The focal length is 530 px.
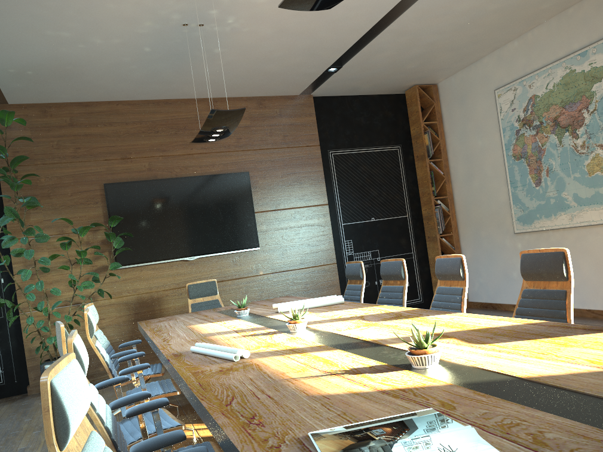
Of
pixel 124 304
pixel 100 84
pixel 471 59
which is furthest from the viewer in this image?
pixel 471 59

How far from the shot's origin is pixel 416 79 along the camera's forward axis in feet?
27.7

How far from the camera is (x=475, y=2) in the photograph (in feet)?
19.2

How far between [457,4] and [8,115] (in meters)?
4.92

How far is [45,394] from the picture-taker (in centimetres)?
131

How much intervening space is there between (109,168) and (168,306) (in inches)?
80.6

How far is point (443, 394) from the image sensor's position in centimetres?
173

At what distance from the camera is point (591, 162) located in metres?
6.28

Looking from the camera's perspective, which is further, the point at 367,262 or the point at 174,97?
the point at 367,262

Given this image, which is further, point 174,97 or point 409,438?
point 174,97

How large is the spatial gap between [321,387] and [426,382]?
40cm

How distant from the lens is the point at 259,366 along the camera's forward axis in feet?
8.47

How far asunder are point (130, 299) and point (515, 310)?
206 inches

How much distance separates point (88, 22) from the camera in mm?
5033

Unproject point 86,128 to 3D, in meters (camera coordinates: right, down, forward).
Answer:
(-2.89, -1.31, 7.18)

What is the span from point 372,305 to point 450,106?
5.27 m

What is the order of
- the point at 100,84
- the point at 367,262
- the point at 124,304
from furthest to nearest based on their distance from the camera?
1. the point at 367,262
2. the point at 124,304
3. the point at 100,84

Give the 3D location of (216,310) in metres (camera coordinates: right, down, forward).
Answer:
(-0.96, 0.95, 5.92)

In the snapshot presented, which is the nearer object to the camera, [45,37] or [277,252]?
[45,37]

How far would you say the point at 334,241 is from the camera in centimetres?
843

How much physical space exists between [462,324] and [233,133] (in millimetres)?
5666

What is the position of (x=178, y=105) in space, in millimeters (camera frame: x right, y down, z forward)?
(-1751, -1717, 7656)

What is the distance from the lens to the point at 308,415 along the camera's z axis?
1710mm
